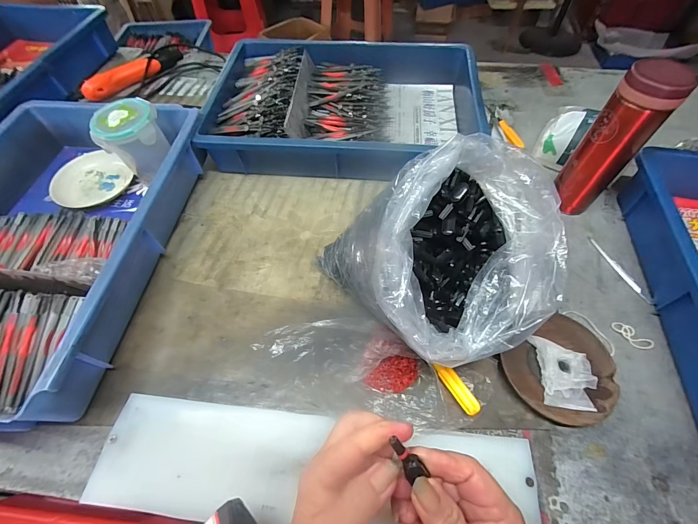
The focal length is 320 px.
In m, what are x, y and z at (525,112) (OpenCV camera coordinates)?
(0.330, -0.278, 0.590)

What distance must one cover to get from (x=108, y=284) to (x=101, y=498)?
0.196m

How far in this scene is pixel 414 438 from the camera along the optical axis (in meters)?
0.299

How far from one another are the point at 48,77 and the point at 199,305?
0.558m

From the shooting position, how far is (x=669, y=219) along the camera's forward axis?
14.20 inches

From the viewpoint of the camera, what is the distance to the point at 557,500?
286 mm

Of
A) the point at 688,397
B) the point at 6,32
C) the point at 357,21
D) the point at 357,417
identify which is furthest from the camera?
the point at 357,21

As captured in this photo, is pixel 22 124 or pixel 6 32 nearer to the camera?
pixel 22 124

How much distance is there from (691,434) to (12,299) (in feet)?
2.257

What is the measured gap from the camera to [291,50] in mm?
569

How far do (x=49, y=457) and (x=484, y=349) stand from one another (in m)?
0.430

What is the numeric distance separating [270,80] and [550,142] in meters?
0.450

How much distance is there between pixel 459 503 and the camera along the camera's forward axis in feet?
0.639

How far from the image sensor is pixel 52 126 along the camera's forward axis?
0.505 m

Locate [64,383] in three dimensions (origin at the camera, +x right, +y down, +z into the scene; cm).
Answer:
(-25.8, 11.0, 28.6)

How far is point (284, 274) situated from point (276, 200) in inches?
5.29

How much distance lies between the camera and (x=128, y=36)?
1012mm

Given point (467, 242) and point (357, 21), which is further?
point (357, 21)

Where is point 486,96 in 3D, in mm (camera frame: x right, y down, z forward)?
(271, -326, 623)

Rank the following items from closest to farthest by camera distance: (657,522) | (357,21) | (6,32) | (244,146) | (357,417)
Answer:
(357,417)
(657,522)
(244,146)
(6,32)
(357,21)

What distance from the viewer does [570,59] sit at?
2.156 metres

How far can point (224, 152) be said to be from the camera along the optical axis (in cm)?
46.3

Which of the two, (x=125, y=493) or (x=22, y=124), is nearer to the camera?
(x=125, y=493)
